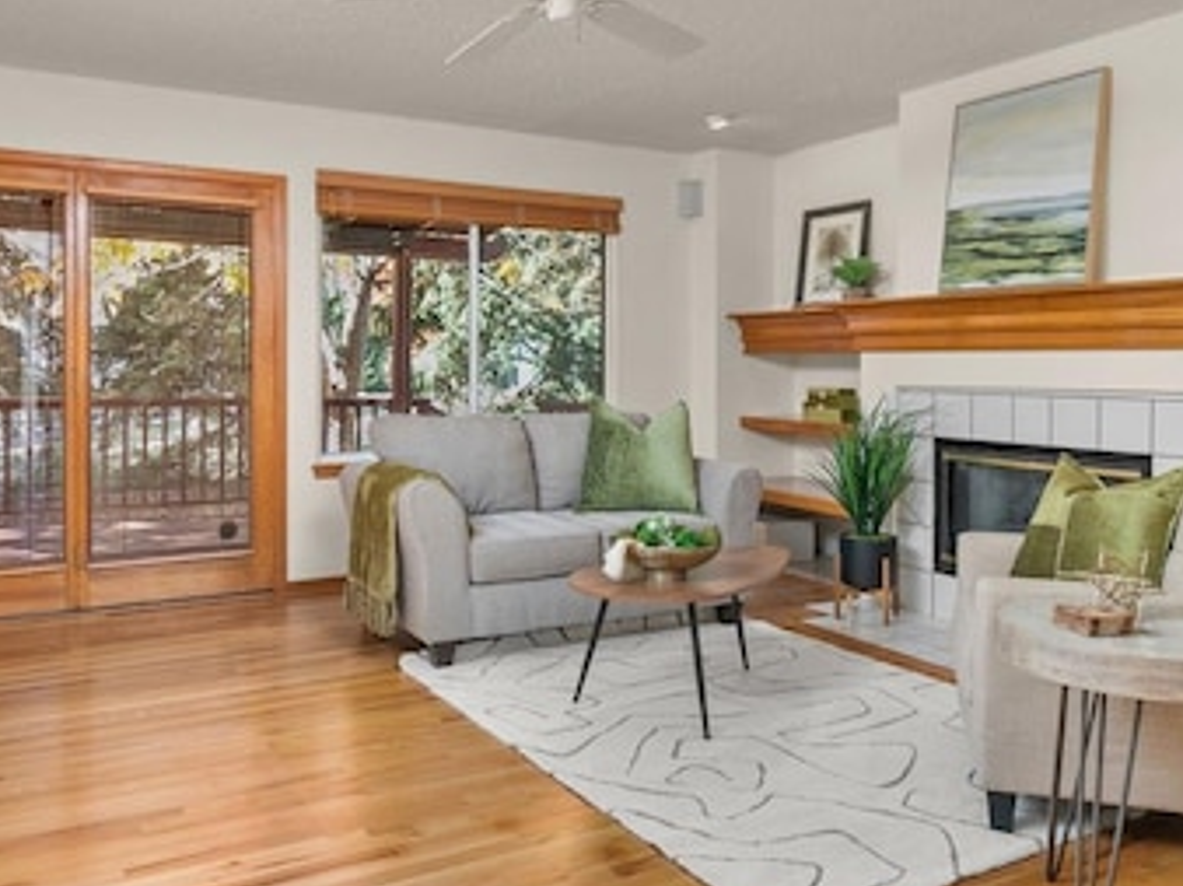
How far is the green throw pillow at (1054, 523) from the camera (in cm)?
294.4
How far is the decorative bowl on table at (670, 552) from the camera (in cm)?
347.3
